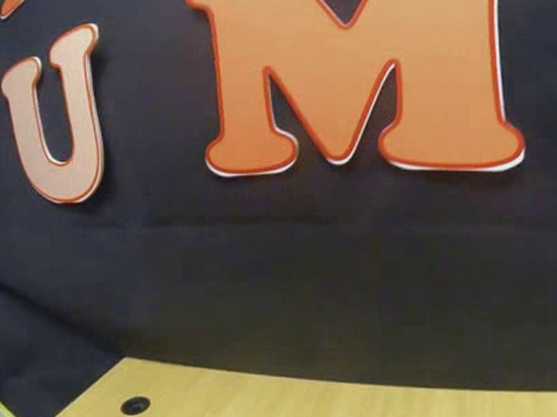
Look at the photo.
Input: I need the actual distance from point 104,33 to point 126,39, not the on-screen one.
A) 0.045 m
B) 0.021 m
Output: A
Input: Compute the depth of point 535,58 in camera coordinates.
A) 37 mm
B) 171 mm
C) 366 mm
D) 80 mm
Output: C
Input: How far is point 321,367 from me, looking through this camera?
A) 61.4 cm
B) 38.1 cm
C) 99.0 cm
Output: A
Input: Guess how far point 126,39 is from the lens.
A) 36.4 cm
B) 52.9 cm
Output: B
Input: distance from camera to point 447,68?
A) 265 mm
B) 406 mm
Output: B
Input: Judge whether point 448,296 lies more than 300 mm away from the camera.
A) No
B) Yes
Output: B
